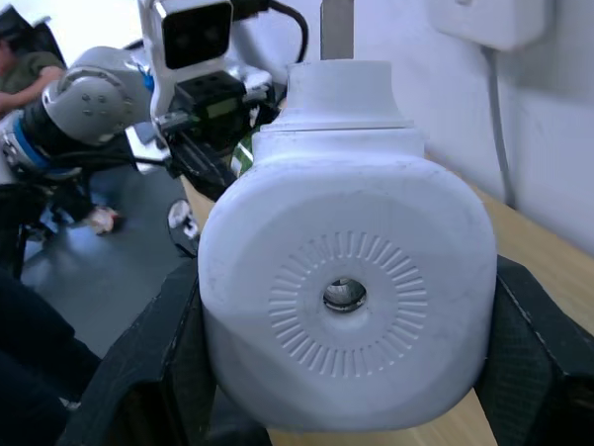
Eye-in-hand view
Distance from camera to the spot at <555, 115>: does it exceed 600 millimetres? Write 1 for yes and 0 for no.
Answer:
0
Distance from camera to the spot at <490, 334>: does it exceed 180 millimetres? Write 1 for yes and 0 for no.
Answer:
0
Distance from camera to the spot at <586, 264>: does it exceed 200 millimetres? Write 1 for yes and 0 for no.
Answer:
1
Distance from camera to the spot at <491, 290>: does it exceed 98 millimetres? Write 1 for yes and 0 for no.
Answer:
0
Distance from camera to the spot at <431, 247>: does it exceed 140 millimetres? Write 1 for yes and 0 for no.
Answer:
0
Distance from camera to the spot at <165, 102>: does it exceed 200 millimetres? Write 1 for yes and 0 for no.
Answer:
1
Distance of the spot at <362, 306> from the lens? A rough figure will do. Say it as you would aloud.
Answer:
seventy-seven millimetres
